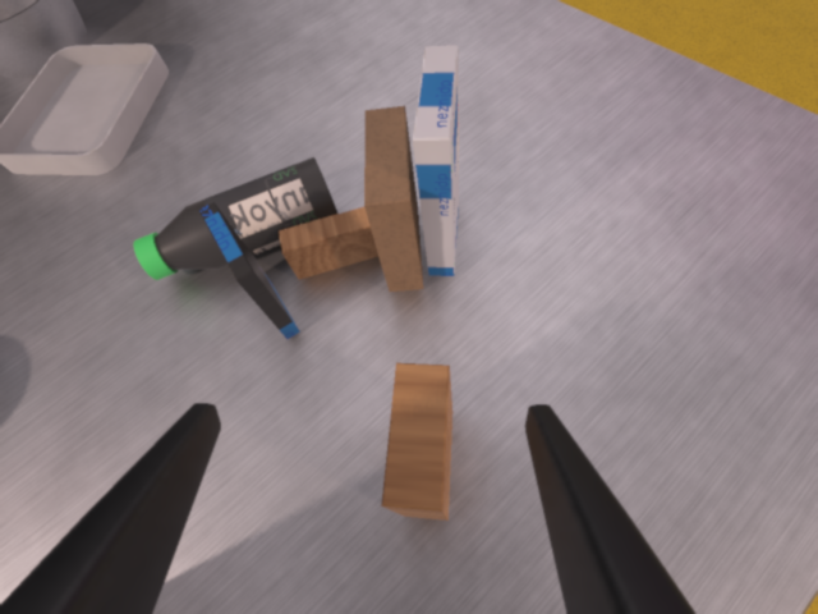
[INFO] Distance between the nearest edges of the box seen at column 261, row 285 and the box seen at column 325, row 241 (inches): 0.7 in
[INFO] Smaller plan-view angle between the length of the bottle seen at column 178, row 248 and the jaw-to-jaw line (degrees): 23°
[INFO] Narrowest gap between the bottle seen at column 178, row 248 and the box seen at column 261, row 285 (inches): 0.2 in
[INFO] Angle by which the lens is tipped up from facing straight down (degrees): 28°
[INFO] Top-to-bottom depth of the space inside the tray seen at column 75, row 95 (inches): 0.7 in
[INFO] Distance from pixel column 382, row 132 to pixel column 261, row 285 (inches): 4.2 in
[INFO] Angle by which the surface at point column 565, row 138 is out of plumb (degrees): 90°
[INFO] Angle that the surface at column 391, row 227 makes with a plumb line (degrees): 0°
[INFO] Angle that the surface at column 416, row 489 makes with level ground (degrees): 0°
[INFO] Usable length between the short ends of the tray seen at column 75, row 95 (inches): 5.7 in
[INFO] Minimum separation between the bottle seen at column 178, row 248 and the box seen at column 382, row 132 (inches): 1.2 in
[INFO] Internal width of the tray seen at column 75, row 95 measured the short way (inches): 4.3 in
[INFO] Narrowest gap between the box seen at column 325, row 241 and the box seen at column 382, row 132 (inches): 0.2 in
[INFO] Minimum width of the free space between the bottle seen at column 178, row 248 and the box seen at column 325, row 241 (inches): 0.2 in
